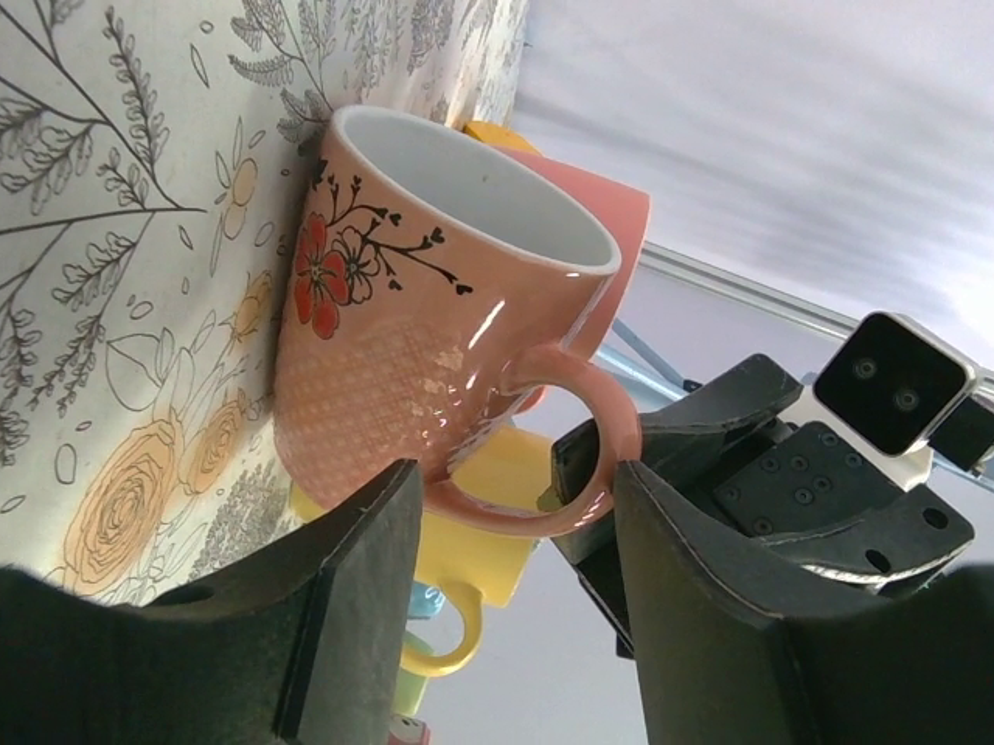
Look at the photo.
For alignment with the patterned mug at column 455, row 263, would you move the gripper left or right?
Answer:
The answer is left.
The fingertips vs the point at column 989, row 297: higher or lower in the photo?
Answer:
The fingertips are lower in the photo.
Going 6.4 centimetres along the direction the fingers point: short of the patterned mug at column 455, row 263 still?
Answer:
no
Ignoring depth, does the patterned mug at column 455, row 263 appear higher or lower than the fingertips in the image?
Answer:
The patterned mug at column 455, row 263 is higher in the image.
